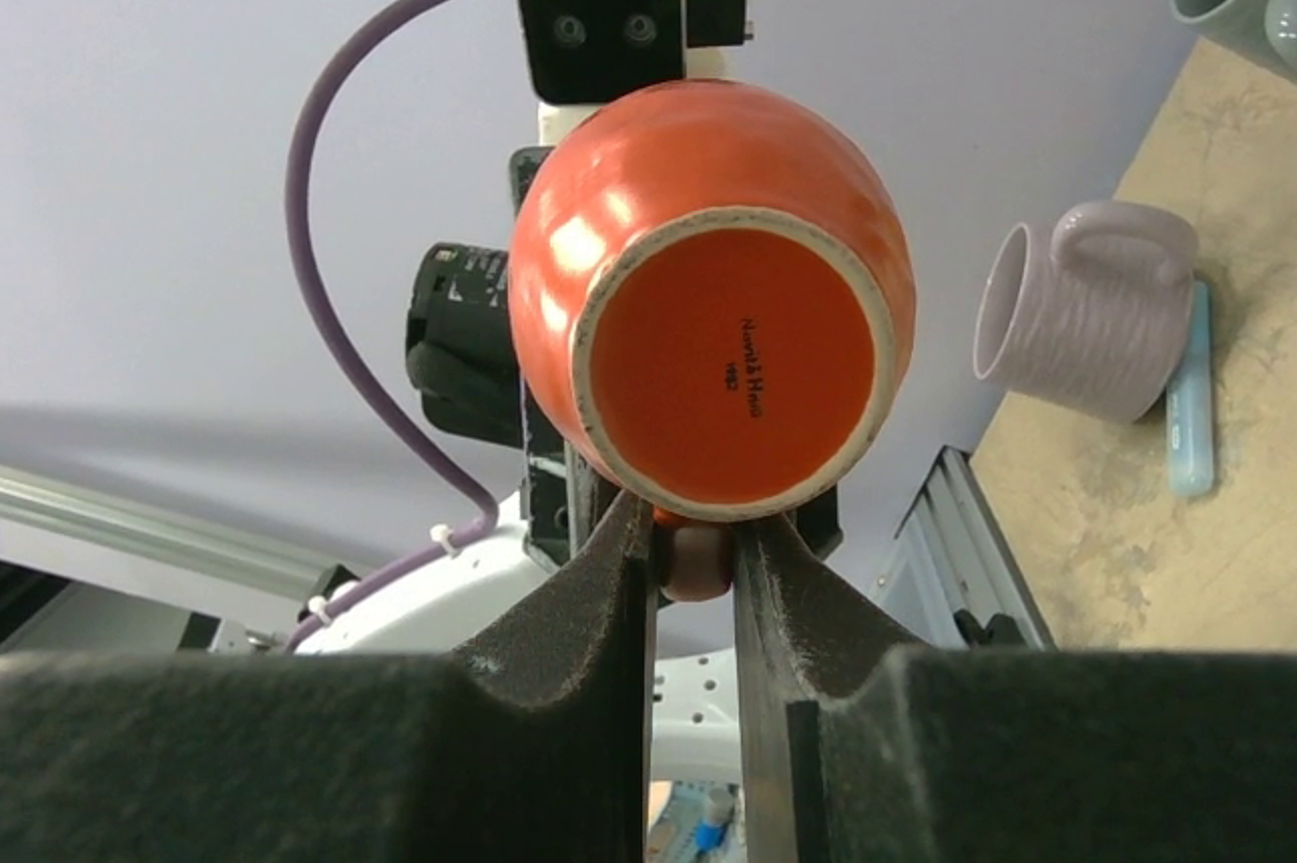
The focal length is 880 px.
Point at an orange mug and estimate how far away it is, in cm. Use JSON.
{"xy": [711, 279], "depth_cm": 9.9}
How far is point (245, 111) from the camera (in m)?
0.608
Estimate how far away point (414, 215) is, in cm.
63.8
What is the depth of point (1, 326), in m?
0.694
